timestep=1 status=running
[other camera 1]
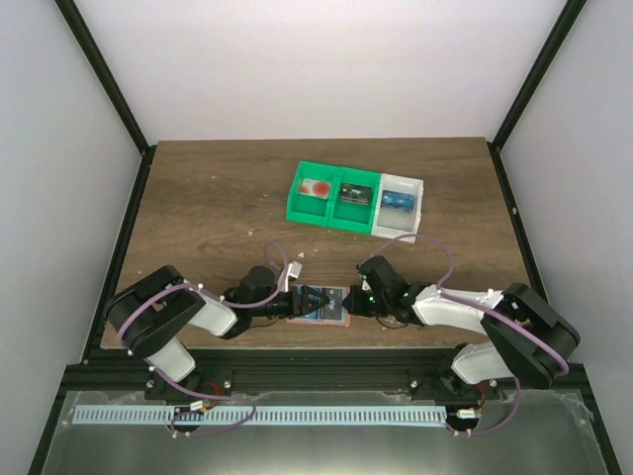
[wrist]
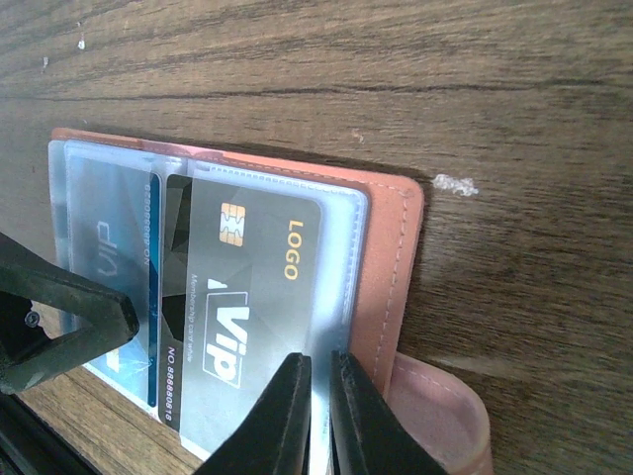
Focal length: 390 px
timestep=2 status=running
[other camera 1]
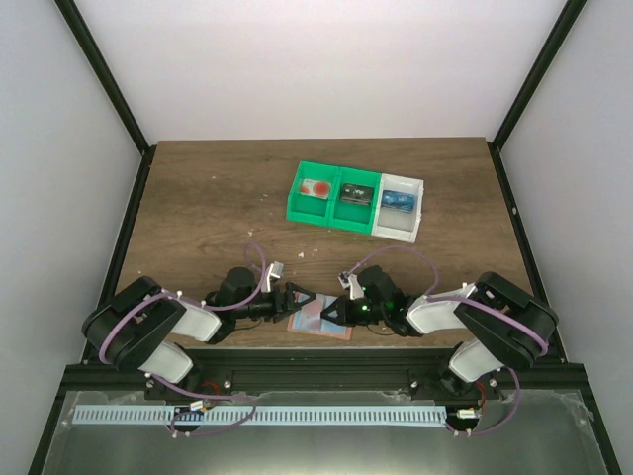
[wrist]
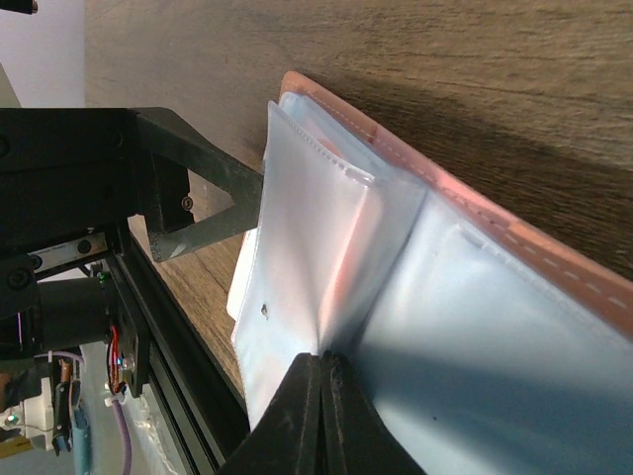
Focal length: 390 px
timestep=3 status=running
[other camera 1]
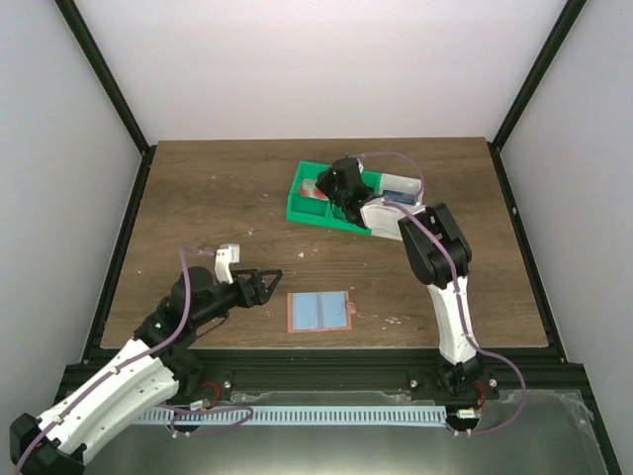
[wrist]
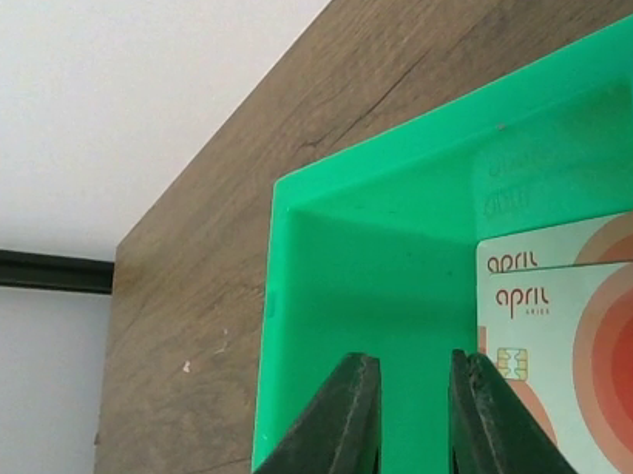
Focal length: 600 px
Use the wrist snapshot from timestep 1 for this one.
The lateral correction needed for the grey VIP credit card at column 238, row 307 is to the left.
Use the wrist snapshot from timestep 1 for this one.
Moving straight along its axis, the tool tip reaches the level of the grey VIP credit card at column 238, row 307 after 1.7 cm.
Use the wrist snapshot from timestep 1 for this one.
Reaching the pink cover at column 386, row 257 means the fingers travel 1.4 cm to the right, 3.1 cm up and 0.5 cm forward.
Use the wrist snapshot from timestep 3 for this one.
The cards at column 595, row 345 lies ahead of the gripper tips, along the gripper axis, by 5.1 cm.
